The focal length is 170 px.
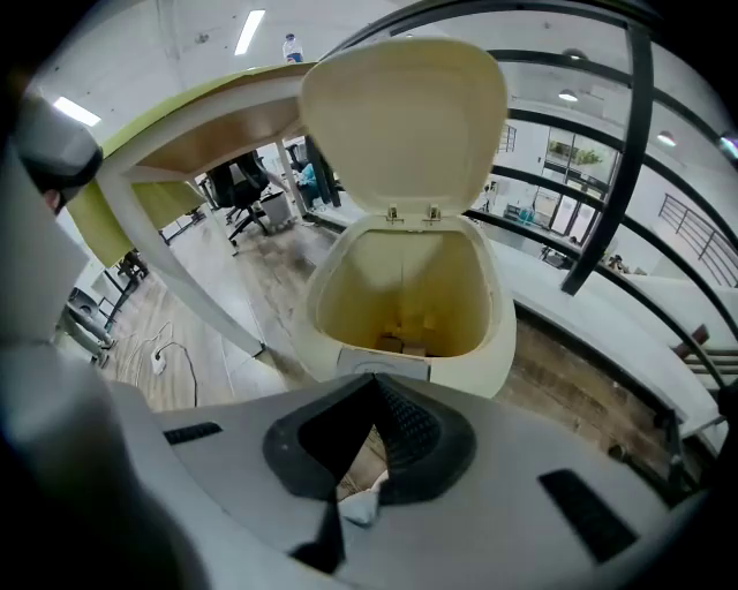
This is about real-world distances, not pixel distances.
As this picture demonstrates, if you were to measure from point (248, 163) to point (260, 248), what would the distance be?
0.750 meters

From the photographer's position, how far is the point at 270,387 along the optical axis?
485mm

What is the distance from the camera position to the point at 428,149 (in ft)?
0.590

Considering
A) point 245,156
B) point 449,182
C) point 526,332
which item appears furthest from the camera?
point 245,156

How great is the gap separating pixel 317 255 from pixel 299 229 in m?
0.498

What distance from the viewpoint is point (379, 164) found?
0.684ft

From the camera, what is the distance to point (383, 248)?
1.031ft

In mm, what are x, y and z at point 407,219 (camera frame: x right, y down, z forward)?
(56, -116, 269)

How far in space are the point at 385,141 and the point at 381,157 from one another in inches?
0.92

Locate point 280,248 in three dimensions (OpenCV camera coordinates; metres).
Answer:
(-0.659, -0.300, 1.132)

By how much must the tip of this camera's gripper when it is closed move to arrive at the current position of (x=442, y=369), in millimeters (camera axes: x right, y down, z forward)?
(60, 8, 15)

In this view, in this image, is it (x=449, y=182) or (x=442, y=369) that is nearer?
(x=442, y=369)

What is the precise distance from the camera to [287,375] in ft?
1.679

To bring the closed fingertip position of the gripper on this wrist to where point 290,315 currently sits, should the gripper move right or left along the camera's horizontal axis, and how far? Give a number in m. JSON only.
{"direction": "left", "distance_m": 0.349}

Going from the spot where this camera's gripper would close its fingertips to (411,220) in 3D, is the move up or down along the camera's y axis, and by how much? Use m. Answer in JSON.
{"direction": "up", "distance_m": 0.167}

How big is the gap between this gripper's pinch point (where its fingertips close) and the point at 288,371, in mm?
545

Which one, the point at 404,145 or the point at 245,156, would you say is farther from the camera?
the point at 245,156

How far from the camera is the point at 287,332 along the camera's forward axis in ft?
2.079

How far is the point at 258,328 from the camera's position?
660mm

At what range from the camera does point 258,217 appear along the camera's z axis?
1.474 meters

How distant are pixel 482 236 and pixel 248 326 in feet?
2.895

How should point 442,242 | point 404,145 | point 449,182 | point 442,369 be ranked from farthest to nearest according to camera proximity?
point 442,242
point 449,182
point 404,145
point 442,369

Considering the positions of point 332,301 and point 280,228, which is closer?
point 332,301

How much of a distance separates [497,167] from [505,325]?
564mm

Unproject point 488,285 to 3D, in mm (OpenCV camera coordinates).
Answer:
(120, -5, 163)

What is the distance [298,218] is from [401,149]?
156.6 centimetres

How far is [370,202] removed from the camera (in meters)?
0.267
